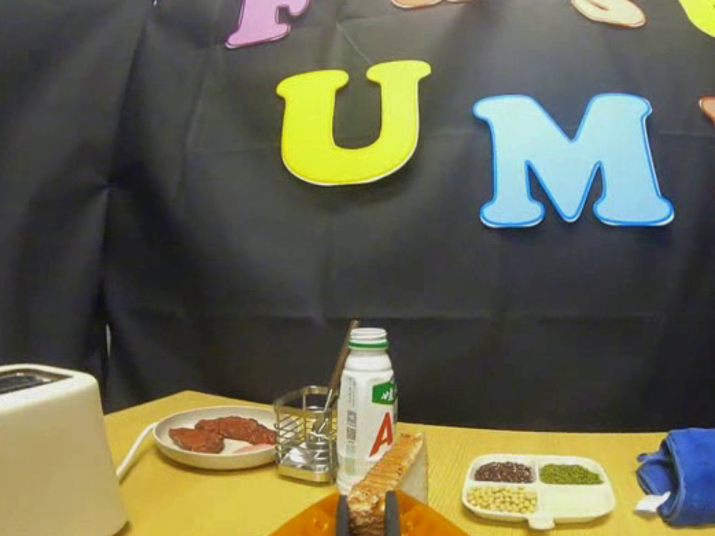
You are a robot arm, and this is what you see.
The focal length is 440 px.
Query: How far is pixel (x=283, y=161) from the bottle at pixel (x=367, y=410)? (Unit: cm) A rough figure will do.
Result: 60 cm.
Query: If I drew a straight line from pixel (x=217, y=91) to pixel (x=604, y=376), how long would it be? (Unit: cm) A rough figure will do.
Result: 101 cm.
Query: From where the camera stands, is pixel (x=651, y=29) or the bottle at pixel (x=367, y=410) closer?
Result: The bottle at pixel (x=367, y=410).
Query: What distance separates pixel (x=604, y=376) from the camera? (Unit: cm) A rough figure will do.
Result: 62 cm.
Query: Does pixel (x=257, y=535) lie farther from the camera than pixel (x=217, y=91)? (Y/N)
Result: N.
Query: the camera and pixel (x=283, y=161) more than 36 cm apart? (Y/N)
Result: Y.
Query: what's the real distance pixel (x=257, y=535) to pixel (x=651, y=29)
(Unit: cm) A rough figure will do.
Result: 114 cm.
